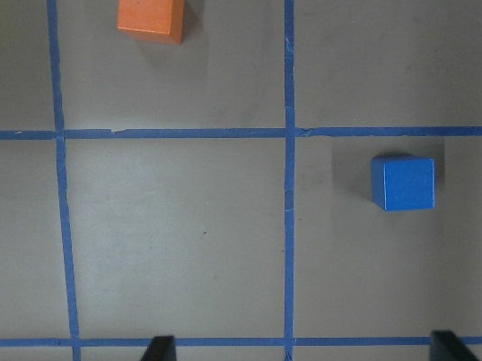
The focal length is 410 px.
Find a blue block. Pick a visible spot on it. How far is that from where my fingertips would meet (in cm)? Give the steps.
Where the fingertips would meet: pixel (300, 345), depth ≈ 16.0 cm
Blue block: pixel (402, 179), depth ≈ 40.2 cm
Forward = object depth - fingertip depth = 40.2 - 16.0 = 24.2 cm
Right of the fingertips ≈ 11.5 cm
Down from the fingertips ≈ -7.0 cm
Total distance = √(forward² + right² + down²) = √(24.2² + 11.5² + (-7.0)²) = 27.7 cm
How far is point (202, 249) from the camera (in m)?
0.462
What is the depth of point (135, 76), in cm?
43.4
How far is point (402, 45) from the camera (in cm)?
43.1
